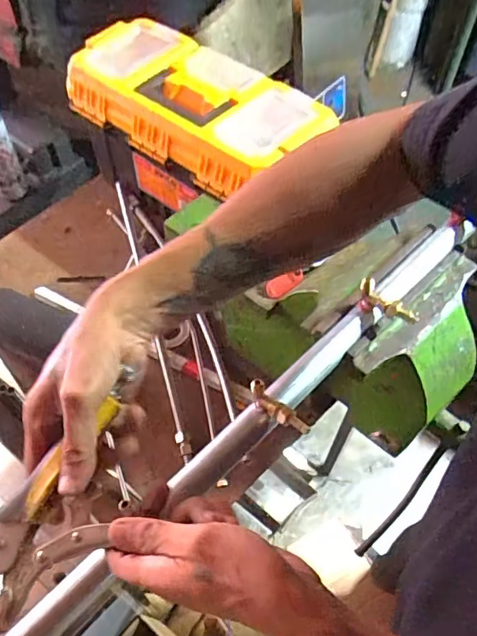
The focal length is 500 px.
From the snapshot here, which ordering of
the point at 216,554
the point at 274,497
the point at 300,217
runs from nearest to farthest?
the point at 216,554 → the point at 300,217 → the point at 274,497

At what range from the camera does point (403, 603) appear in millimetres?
439

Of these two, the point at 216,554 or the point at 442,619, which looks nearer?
the point at 216,554

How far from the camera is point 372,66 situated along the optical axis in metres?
2.590

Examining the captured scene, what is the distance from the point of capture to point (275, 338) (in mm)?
752

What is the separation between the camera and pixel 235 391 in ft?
2.425

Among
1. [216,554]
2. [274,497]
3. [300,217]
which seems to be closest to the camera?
[216,554]

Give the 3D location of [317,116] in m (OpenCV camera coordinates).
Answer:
(0.104, -0.245, 0.808)

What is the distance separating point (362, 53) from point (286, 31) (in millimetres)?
1172

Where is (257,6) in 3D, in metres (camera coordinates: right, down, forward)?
(0.034, -0.637, 1.392)

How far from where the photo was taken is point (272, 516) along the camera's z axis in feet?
4.140

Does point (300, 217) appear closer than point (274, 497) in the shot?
Yes

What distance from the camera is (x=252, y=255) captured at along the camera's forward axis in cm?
39.3

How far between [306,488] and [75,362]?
108.5cm

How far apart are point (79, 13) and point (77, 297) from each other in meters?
0.532

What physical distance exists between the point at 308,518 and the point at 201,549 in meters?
1.149

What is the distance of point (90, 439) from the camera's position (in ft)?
1.086

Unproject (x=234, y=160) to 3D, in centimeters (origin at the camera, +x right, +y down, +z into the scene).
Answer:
(-0.9, -18.1, 75.4)

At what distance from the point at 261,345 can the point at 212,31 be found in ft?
2.774

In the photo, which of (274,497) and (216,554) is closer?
(216,554)

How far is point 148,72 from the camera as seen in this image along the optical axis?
0.888m

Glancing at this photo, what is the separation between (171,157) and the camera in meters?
0.814

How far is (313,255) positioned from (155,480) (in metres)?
0.399
